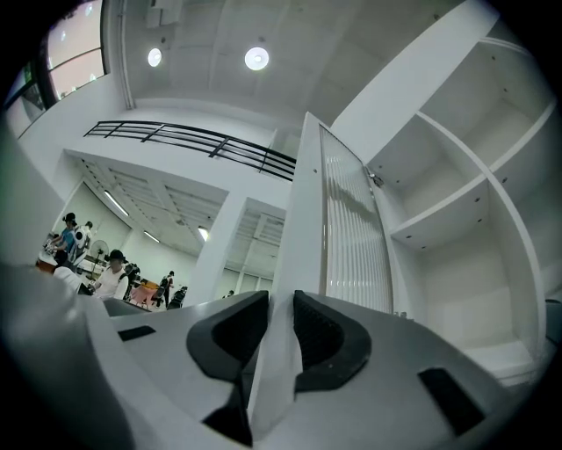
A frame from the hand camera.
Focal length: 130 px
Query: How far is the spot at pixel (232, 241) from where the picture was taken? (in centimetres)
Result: 132.4 cm
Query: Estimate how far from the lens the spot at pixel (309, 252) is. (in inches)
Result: 5.2 in
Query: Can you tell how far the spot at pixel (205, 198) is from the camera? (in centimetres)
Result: 206.4 cm
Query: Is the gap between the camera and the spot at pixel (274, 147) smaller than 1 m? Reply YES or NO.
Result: NO
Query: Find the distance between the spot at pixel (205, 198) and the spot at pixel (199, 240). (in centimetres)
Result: 217.4 cm
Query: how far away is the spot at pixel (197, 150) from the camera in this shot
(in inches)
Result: 70.9 in
